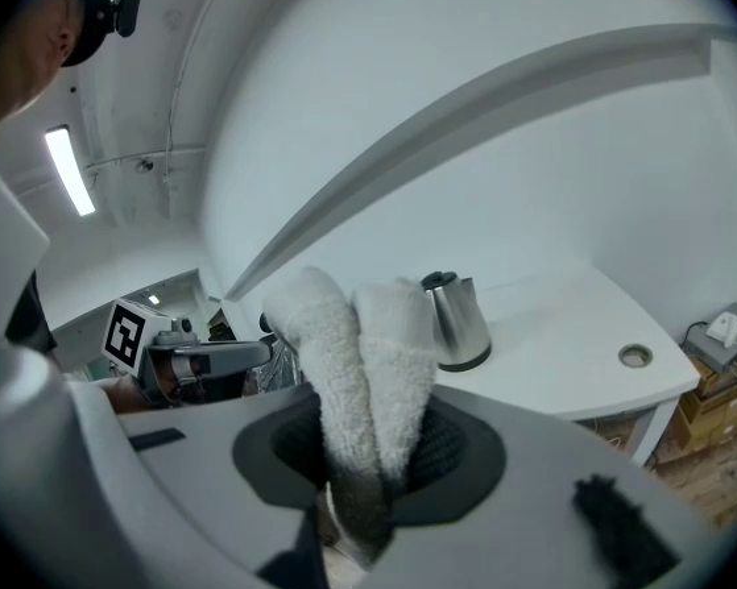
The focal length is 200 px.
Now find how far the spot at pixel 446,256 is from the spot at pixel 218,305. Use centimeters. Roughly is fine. Best guess: 414 centimeters.
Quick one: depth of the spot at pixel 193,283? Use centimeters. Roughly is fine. Approximately 355 centimeters.
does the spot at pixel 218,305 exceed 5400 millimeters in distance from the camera no
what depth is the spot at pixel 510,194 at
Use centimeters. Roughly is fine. It's roughly 56 centimeters from the lens.
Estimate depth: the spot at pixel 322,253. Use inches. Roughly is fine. Estimated at 50 inches.
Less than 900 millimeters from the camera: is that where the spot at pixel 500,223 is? yes
